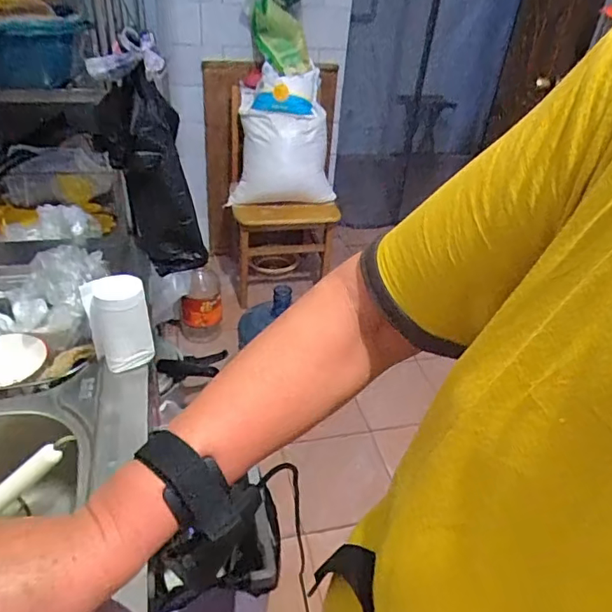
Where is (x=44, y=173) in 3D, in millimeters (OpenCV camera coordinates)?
(-538, -272, 1047)

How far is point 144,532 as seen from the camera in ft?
0.94

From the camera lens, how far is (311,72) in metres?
1.85

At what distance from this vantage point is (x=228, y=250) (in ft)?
6.57

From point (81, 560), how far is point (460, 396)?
0.724 feet

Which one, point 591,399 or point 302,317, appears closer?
point 591,399

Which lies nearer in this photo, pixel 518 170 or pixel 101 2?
pixel 518 170

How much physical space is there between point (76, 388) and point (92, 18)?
0.59 meters

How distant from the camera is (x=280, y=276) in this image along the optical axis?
2.14 metres

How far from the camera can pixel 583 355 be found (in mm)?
203

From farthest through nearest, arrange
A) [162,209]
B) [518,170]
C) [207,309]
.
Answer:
[207,309], [162,209], [518,170]

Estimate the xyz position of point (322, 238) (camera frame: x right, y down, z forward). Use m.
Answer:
(0.064, -0.268, 2.016)

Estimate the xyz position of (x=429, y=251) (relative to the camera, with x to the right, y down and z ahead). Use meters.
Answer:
(0.074, -0.033, 0.306)

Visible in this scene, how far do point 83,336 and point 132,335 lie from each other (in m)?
0.19

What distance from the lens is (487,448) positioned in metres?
0.24

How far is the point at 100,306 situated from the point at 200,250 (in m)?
0.33

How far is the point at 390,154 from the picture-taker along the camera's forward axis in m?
2.75

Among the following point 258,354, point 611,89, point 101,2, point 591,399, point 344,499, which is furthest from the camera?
point 344,499

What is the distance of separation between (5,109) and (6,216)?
23.2cm

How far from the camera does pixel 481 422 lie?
0.25 metres

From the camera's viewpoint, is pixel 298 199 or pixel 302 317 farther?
pixel 298 199

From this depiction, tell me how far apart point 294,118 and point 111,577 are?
5.590 feet

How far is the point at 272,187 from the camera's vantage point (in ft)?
6.00
